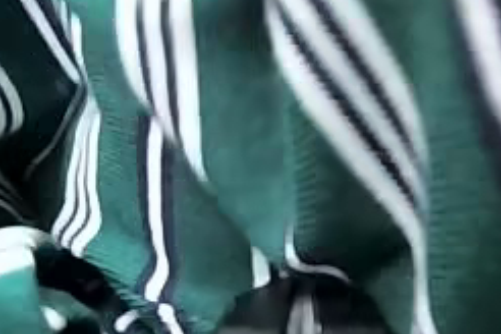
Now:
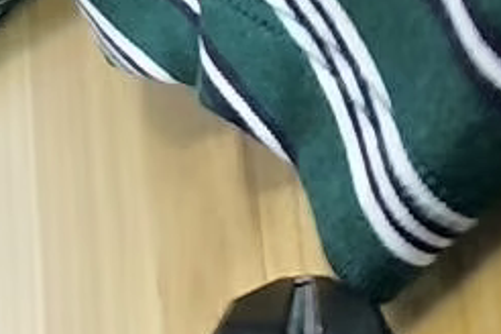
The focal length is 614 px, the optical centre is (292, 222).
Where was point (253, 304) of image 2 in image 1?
on the gripper
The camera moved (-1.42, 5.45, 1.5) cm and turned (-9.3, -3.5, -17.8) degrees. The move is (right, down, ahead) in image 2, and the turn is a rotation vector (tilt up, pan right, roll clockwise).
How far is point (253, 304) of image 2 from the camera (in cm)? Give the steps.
In image 1: it moves with the camera, so can't triangulate
Depth ~ 7.6 cm
